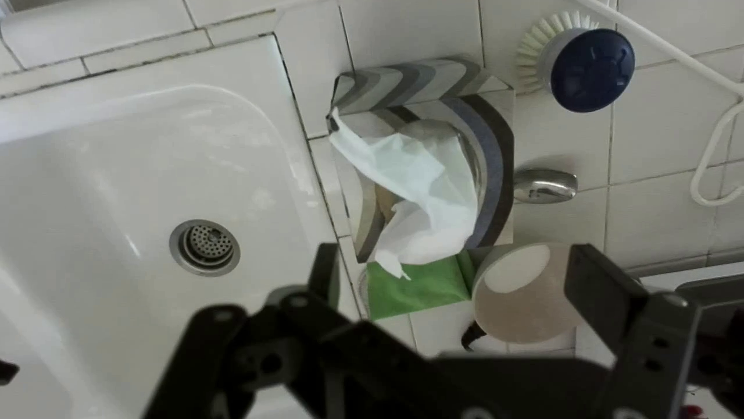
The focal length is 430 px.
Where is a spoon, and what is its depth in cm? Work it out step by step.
Pixel: (546, 186)
Edge pixels: (545, 168), (545, 203)
Apparent size = 203 - 168 = 35 px
Actual size ~ 3.4 cm
Distance = focal length * actual size / apparent size = 430 * 3.4 / 35 = 41.8 cm
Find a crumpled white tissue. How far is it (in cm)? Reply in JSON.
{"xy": [430, 186], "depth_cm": 21.1}
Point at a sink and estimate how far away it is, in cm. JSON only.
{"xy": [146, 175], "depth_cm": 61.2}
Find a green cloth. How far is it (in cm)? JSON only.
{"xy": [415, 288], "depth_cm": 45.7}
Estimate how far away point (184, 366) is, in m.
0.090
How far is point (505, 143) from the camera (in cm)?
26.2
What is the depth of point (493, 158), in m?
0.266
